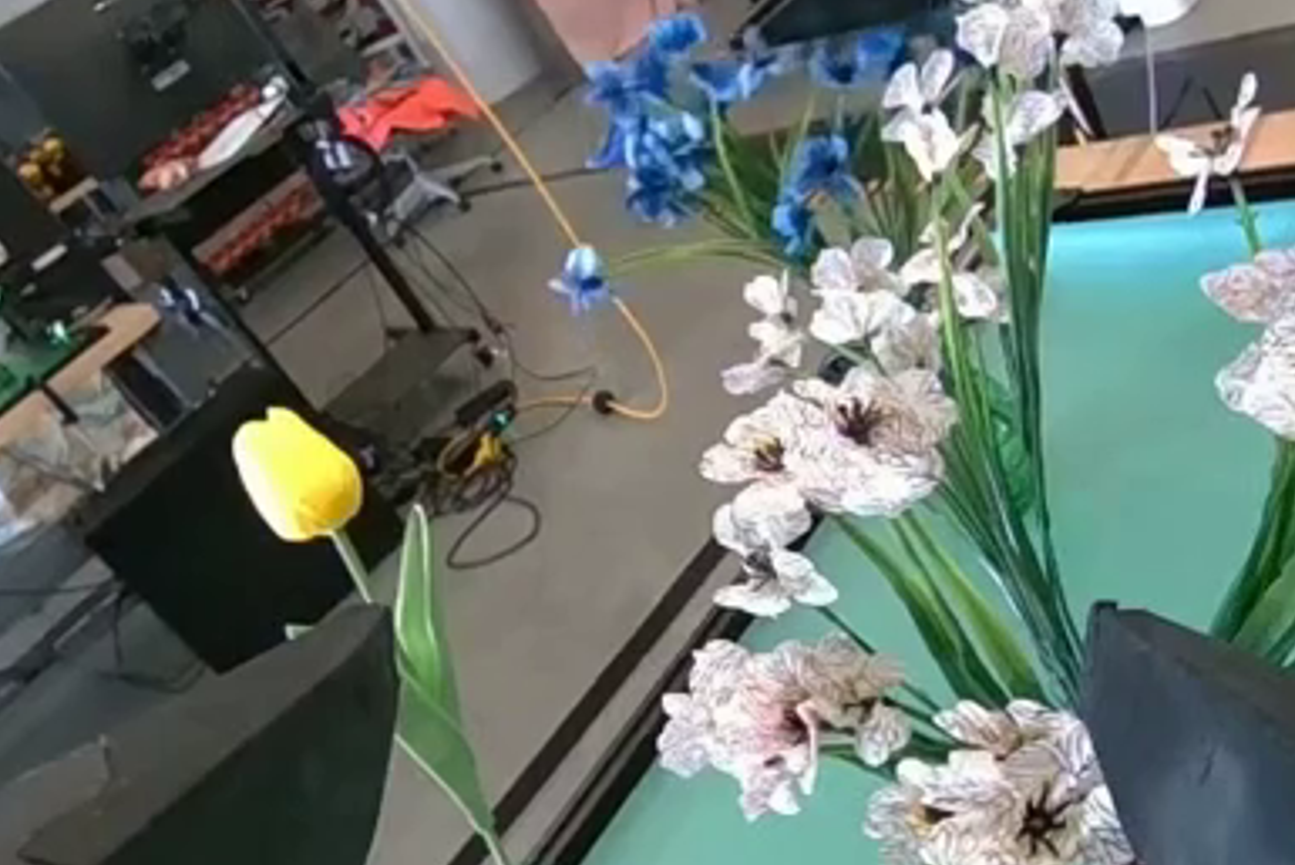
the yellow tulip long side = 5 centimeters
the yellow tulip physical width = 3 centimeters
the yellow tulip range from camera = 36 centimeters
